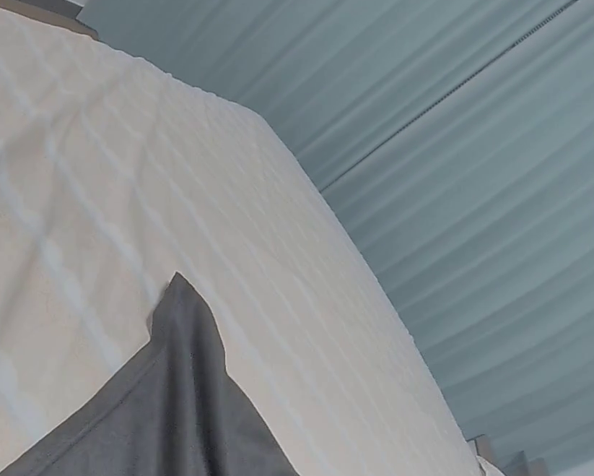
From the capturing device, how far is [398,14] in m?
1.434

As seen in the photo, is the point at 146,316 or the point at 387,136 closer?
the point at 146,316

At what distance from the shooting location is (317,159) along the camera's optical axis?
1.580m

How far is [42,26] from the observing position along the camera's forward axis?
427 mm

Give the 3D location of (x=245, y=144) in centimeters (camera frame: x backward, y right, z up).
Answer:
(-89.4, -11.3, 22.1)

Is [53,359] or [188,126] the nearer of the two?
[53,359]

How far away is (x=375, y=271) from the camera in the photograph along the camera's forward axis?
1590mm

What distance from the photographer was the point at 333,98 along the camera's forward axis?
153.8cm

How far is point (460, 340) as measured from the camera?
154.2 cm

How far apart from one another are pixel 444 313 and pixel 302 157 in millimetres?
846

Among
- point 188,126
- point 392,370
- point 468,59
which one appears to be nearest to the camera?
point 188,126

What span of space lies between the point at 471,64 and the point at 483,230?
608 mm

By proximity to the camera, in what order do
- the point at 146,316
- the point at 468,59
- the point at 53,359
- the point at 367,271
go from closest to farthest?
1. the point at 53,359
2. the point at 146,316
3. the point at 367,271
4. the point at 468,59

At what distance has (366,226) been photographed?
1577 millimetres

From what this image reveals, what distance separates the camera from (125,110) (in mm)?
467

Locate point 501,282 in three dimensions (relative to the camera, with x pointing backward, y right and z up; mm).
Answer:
(-1481, 818, -145)

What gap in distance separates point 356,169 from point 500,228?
59.5cm

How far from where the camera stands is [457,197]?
1.486m

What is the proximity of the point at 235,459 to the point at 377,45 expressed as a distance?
1570 mm

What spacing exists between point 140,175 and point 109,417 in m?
0.279

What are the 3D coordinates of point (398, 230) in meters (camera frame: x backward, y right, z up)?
(-1.550, 0.400, 0.034)

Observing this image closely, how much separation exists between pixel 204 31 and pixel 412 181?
109.5 cm

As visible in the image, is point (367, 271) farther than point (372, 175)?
No
